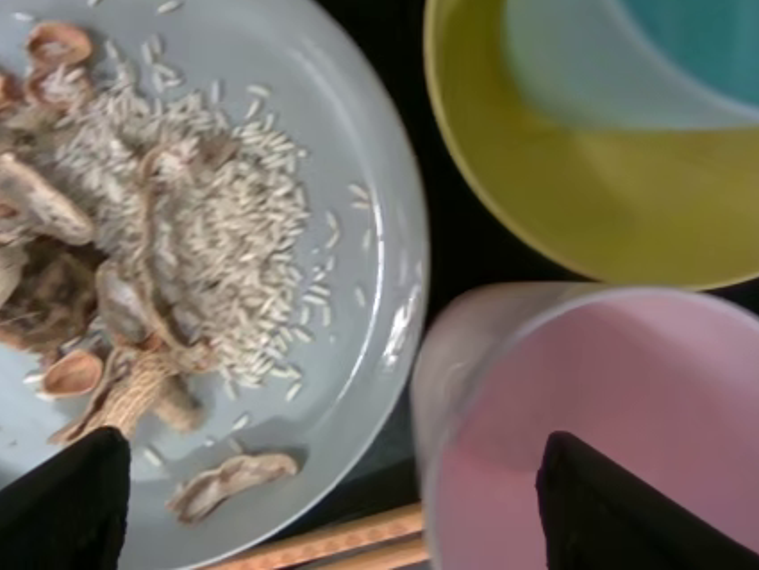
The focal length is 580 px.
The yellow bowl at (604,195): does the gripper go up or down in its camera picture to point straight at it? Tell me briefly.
Camera frame says up.
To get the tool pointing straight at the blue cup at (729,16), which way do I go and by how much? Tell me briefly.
11.0 centimeters to the right and 6.3 centimeters up should do it.
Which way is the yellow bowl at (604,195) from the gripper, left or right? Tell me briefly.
Right, I think.
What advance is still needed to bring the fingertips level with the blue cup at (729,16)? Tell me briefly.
Approx. 10.0 centimeters.
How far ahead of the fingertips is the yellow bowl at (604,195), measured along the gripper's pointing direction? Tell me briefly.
About 9.9 centimeters along the axis.
